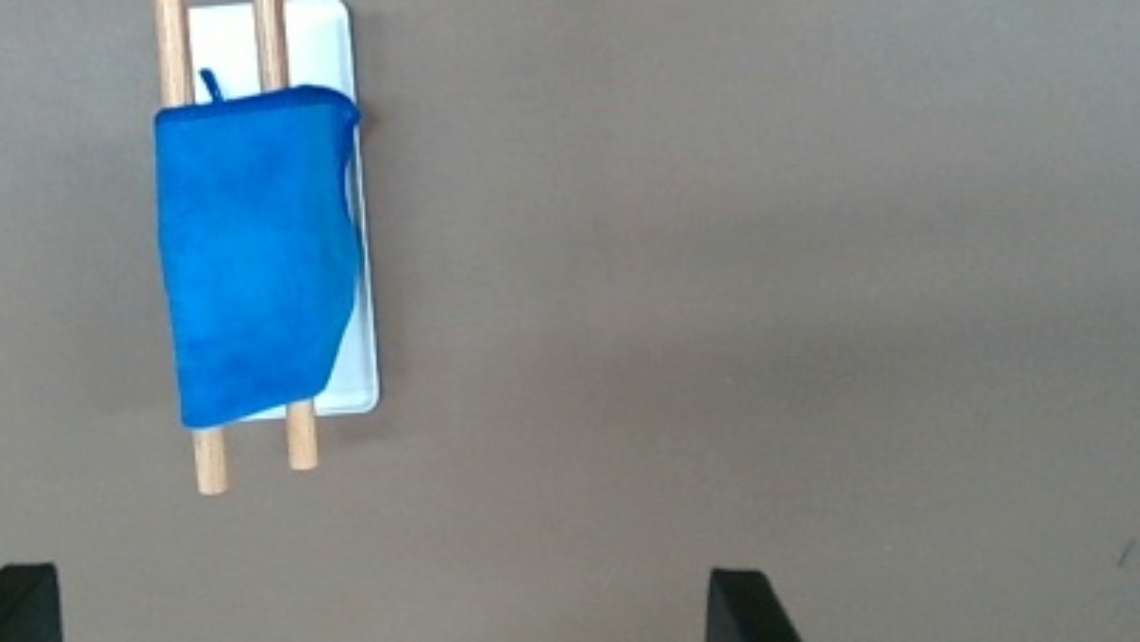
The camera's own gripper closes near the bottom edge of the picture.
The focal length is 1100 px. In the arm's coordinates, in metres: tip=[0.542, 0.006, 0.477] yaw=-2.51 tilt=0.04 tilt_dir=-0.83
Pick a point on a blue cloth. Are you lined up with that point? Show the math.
Blue cloth: at (258, 236)
Spot straight below the gripper: (440, 284)
Gap right in the image ≈ -0.085 m
Gap up in the image ≈ 0.038 m
Image right, in the arm's axes = (cos(yaw), sin(yaw)) = (cos(-2.51), sin(-2.51)) = (-0.807, -0.590)
Image up, in the arm's axes = (-sin(yaw), cos(yaw)) = (0.590, -0.807)
Move = gap right * image right + gap up * image up = -0.085 * (-0.807, -0.590) + 0.038 * (0.590, -0.807) = (0.091, 0.019) m
Target = tip + move = (0.542, 0.006) + (0.091, 0.019) = (0.633, 0.025) m
Distance to move = sqrt(0.091^2 + 0.019^2) = 0.093 m
Lined up (within 0.02 m)? 0.093 >= 0.02, so no
